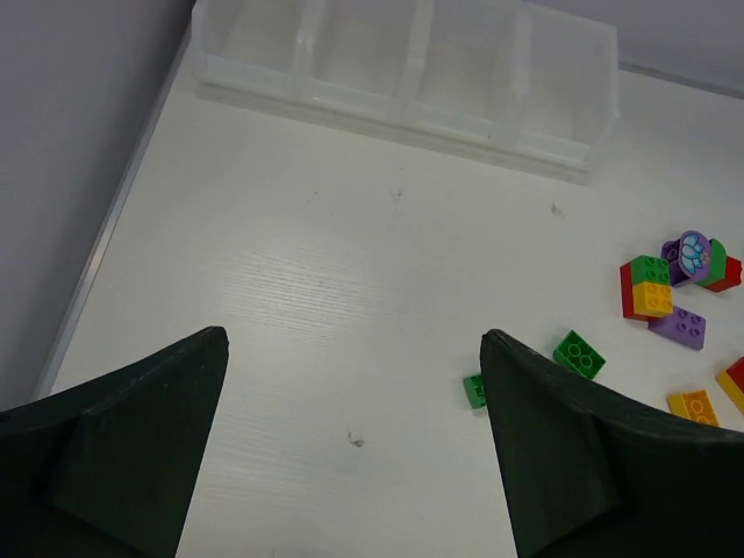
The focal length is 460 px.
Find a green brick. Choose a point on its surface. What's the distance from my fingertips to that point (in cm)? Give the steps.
Where the fingertips would meet: at (350, 338), depth: about 14.9 cm
Green brick: at (473, 390), depth: about 44.6 cm
Forward = object depth - fingertip depth = 44.6 - 14.9 = 29.7 cm
Right of the fingertips: about 11.0 cm
Down from the fingertips: about 8.5 cm
Total distance = sqrt(forward^2 + right^2 + down^2) = sqrt(29.7^2 + 11.0^2 + 8.5^2) = 32.8 cm
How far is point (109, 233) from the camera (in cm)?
46.3
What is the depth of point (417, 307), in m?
0.481
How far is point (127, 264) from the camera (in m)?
0.457
